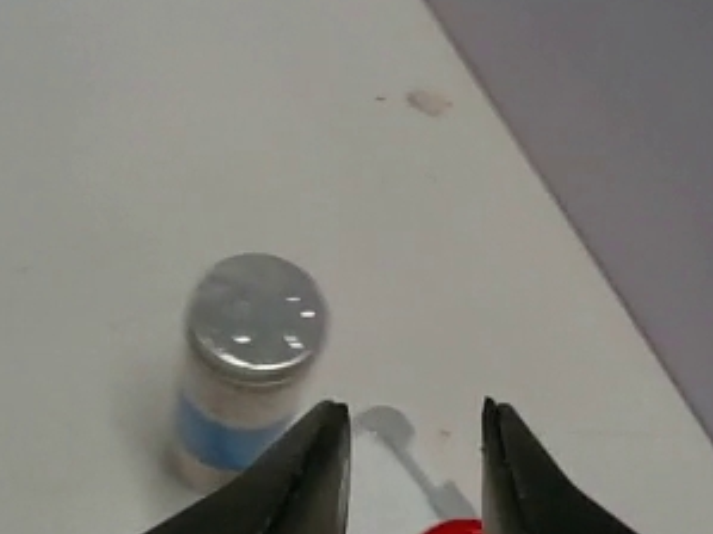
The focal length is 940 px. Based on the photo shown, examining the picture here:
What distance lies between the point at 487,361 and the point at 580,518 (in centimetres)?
49.6

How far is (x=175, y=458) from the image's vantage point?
50.7 centimetres

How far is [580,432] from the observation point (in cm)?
56.8

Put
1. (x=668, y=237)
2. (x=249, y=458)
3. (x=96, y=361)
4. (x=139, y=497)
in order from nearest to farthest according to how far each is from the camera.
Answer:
(x=249, y=458)
(x=139, y=497)
(x=96, y=361)
(x=668, y=237)

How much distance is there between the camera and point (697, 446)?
22.82 inches

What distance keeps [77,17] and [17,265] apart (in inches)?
8.06

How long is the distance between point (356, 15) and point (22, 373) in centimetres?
37.5

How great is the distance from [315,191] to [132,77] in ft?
0.479

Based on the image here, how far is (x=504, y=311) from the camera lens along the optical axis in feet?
1.994

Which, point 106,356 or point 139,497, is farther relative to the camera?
point 106,356

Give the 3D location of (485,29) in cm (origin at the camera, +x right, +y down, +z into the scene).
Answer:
(9.7, -17.6, 69.9)

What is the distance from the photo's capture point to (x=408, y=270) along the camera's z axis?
61.0cm

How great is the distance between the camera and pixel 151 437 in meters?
0.514

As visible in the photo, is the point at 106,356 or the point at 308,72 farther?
the point at 308,72

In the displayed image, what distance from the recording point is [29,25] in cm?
65.9

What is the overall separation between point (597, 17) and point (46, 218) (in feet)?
1.182

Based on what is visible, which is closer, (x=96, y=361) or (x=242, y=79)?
(x=96, y=361)

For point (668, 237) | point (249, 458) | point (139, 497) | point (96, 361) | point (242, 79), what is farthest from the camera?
point (242, 79)

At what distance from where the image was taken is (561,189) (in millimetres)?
666

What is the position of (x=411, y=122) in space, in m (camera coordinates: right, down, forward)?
(0.041, -0.104, 0.684)

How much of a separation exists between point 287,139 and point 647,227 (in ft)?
0.816

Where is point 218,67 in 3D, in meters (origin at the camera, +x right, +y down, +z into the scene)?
(-0.095, -0.138, 0.673)

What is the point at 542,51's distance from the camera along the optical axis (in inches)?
25.43
